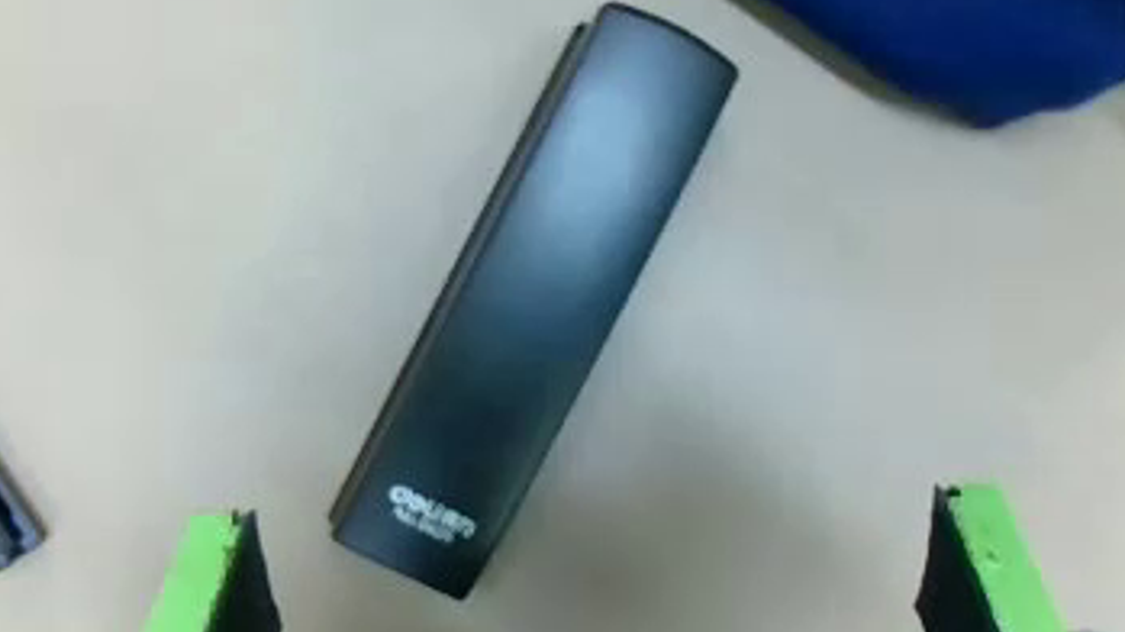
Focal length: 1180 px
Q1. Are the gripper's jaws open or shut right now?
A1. The jaws are open, with their tips spread wide apart.

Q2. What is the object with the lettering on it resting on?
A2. It is lying on a plain, pale surface.

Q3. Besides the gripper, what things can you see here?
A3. A long dark stapler-like object, part of something blue, and the corner of a greyish item

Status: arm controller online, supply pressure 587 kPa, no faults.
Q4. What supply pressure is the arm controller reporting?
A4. 587 kPa

Q5. Longest side of the black stapler near [546, 298] — how long? Use a full sentence.
A5. The estimated length of the black stapler near [546, 298] is 11.1 cm.

